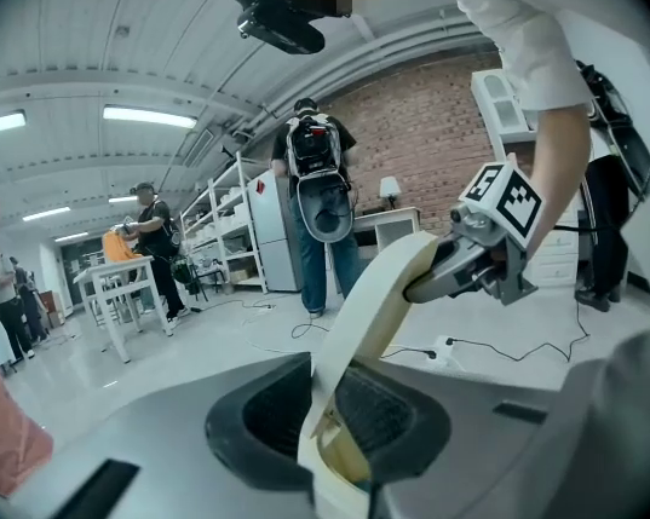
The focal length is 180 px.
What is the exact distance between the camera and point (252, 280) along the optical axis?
2.69 m

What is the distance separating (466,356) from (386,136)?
218.8 cm

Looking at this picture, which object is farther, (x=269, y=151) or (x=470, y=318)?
(x=269, y=151)

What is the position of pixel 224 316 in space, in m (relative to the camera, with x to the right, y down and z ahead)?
(-1.097, 0.621, 1.794)

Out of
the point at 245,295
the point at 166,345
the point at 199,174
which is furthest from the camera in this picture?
the point at 199,174

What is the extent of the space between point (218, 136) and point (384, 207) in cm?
289.6

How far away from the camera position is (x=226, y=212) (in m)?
2.97

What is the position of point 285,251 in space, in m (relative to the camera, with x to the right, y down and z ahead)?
(-0.475, -0.101, 2.138)

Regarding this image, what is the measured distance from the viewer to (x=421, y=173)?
173.3 centimetres

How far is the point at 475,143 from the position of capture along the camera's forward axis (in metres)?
1.37

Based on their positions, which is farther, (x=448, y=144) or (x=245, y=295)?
(x=245, y=295)

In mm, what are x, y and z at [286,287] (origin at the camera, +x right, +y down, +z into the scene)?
(-487, 351, 2247)

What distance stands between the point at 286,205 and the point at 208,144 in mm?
2156

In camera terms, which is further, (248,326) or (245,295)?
(245,295)

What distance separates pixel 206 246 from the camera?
308.2cm

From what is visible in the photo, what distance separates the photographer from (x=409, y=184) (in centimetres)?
182.9

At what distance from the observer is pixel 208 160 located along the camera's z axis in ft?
10.47

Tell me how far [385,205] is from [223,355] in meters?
2.12

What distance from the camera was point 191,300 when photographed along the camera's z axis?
2.74 m

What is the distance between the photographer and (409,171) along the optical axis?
1793mm

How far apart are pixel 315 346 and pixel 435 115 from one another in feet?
8.04

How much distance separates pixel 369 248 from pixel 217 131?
3.11m

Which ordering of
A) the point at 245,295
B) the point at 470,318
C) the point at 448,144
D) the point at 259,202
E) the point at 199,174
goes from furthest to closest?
1. the point at 199,174
2. the point at 245,295
3. the point at 259,202
4. the point at 448,144
5. the point at 470,318
